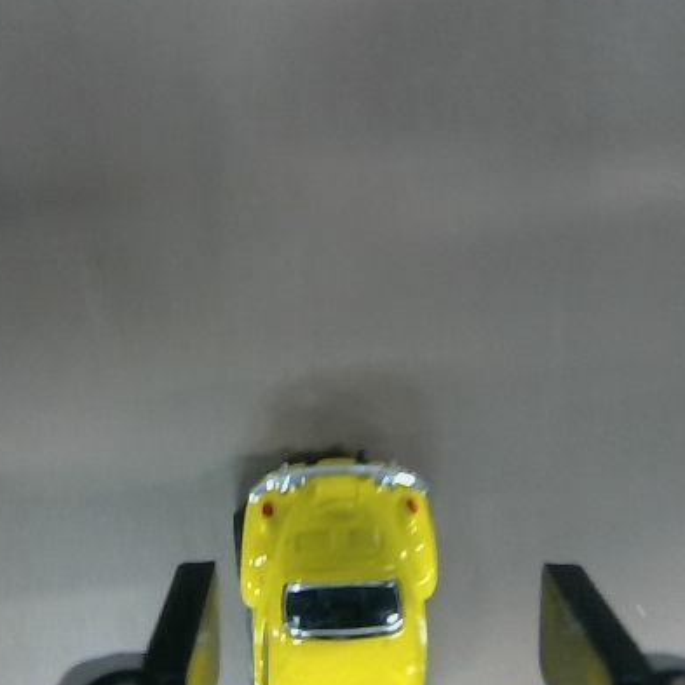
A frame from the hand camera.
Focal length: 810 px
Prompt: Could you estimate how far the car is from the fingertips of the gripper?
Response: The straight-line distance between the gripper tips and the car is 2.4 cm.

